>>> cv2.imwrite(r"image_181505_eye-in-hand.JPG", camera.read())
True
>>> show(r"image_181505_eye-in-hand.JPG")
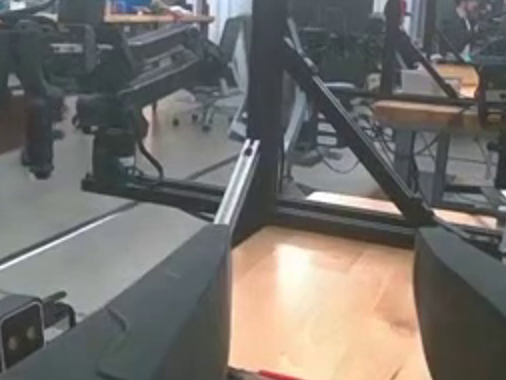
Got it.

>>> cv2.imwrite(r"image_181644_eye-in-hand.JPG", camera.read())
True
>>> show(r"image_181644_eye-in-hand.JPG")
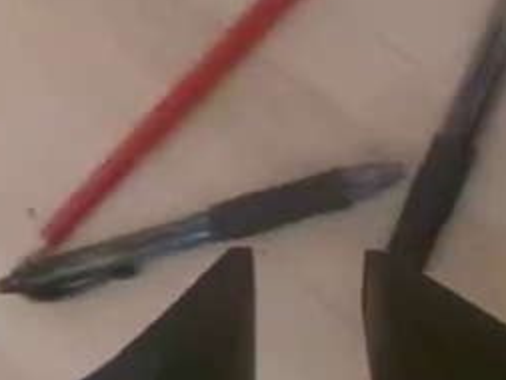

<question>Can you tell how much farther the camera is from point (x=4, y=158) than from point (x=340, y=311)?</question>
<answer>approximately 44mm</answer>
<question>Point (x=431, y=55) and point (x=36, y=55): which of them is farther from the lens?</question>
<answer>point (x=36, y=55)</answer>
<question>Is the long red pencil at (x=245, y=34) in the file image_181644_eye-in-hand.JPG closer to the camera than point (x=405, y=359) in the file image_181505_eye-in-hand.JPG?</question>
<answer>yes</answer>
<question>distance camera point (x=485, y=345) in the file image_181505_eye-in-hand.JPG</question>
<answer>approximately 79mm</answer>
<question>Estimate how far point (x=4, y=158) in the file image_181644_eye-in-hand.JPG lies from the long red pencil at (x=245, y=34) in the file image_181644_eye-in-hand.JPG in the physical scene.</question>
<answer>approximately 98mm</answer>
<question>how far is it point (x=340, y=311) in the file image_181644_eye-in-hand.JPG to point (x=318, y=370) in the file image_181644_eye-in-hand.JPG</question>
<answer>approximately 19mm</answer>
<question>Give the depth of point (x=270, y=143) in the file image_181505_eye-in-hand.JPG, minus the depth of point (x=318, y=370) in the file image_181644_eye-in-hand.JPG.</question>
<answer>552mm</answer>
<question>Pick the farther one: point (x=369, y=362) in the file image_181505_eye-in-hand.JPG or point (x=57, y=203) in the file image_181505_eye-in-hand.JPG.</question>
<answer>point (x=57, y=203) in the file image_181505_eye-in-hand.JPG</answer>
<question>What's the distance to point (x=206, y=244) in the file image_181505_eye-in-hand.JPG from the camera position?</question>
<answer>approximately 100mm</answer>
